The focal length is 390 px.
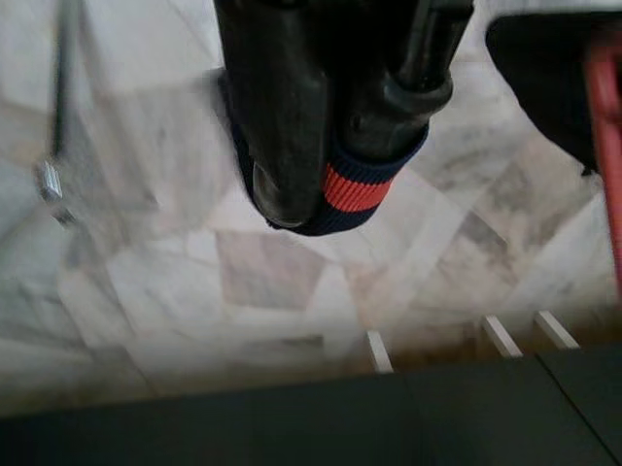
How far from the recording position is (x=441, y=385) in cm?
92.6

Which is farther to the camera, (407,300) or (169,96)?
(407,300)

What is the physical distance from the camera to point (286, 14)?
0.253 feet

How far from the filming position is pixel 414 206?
93.2 centimetres

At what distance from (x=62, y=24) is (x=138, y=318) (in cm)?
70.8

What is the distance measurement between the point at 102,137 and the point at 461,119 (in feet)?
2.385

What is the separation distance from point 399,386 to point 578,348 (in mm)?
524

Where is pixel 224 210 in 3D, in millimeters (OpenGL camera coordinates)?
(-192, 64, -863)

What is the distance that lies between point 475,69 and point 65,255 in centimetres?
96.6

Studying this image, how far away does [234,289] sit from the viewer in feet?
3.276

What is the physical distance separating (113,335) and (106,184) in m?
0.444

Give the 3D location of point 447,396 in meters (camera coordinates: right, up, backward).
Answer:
(0.323, -0.371, -0.903)

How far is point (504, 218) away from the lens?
1000 millimetres

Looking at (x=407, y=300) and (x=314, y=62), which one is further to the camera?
(x=407, y=300)

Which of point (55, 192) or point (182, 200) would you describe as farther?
point (182, 200)

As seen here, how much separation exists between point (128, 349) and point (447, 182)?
941mm

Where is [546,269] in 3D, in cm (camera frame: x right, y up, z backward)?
(70.5, -9.2, -114.4)

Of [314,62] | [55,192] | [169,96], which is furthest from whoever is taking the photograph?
[169,96]

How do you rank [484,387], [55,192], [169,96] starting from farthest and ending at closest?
1. [484,387]
2. [169,96]
3. [55,192]

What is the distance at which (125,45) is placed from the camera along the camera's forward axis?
2.104 feet

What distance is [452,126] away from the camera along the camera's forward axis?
83.2cm

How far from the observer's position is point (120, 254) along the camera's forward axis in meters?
0.886

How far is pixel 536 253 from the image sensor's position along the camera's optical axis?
1097 millimetres
